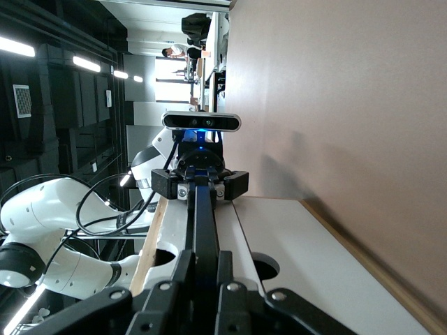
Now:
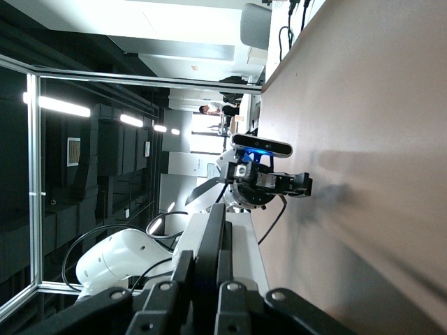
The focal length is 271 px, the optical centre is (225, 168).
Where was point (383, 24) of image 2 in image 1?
out of view
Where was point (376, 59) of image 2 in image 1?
out of view
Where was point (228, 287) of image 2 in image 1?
on the gripper
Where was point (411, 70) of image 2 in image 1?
out of view
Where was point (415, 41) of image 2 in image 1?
out of view
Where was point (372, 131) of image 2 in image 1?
out of view
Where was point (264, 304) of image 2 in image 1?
on the gripper
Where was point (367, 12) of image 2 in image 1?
out of view
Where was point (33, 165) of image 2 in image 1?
out of view
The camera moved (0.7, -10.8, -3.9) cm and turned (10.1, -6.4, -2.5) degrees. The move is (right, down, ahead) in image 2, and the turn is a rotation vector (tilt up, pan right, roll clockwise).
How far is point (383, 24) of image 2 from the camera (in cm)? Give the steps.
Match in image 1: out of view, so can't triangulate
Estimated depth ≈ 31.1 cm
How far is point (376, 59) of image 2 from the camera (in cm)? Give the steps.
Match in image 1: out of view, so can't triangulate
Estimated depth ≈ 32.2 cm
